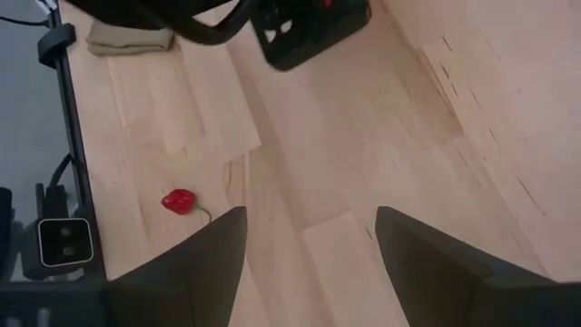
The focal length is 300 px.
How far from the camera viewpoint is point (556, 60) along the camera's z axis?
189 millimetres

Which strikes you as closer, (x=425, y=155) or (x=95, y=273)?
(x=425, y=155)

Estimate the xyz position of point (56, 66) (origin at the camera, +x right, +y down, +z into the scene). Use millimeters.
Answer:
(-288, -123, 363)

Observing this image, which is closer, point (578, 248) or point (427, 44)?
point (578, 248)

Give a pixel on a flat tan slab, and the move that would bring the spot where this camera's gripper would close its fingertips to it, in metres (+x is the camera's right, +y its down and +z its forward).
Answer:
(128, 37), offset (-0.183, -0.156, 0.205)

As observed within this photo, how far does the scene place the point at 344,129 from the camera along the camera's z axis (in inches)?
8.93

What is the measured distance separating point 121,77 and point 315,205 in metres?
0.258

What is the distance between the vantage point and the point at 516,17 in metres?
0.201

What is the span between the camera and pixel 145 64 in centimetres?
31.1

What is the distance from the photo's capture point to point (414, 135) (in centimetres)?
20.9

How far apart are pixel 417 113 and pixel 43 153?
1.319 feet

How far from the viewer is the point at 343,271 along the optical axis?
0.687 ft

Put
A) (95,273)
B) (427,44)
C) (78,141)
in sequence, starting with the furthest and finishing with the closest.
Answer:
(78,141), (95,273), (427,44)

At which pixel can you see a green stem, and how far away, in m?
(207, 213), 0.255 m

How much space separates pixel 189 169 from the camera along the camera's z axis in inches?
10.58

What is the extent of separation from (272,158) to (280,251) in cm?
7.4

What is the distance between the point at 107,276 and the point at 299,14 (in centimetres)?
28.9

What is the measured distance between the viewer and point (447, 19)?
216 mm

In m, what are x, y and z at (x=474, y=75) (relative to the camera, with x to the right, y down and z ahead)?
(0.129, -0.062, 0.203)
